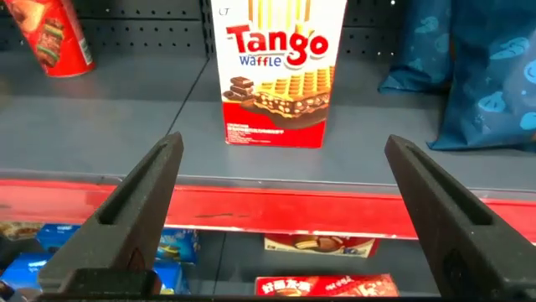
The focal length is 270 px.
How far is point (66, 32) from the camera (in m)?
0.37
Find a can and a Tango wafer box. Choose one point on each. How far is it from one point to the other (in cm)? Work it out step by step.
Can: pixel (45, 17), depth: about 34.9 cm
Tango wafer box: pixel (276, 34), depth: about 20.4 cm
Gap across the image: about 30.4 cm
Depth gap = 34.9 - 20.4 = 14.5 cm
Total distance = sqrt(gap across the image^2 + depth gap^2) = sqrt(30.4^2 + 14.5^2) = 33.7 cm
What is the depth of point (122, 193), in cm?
8.7
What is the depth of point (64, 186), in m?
0.24
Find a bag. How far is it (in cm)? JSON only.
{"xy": [421, 67], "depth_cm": 33.6}
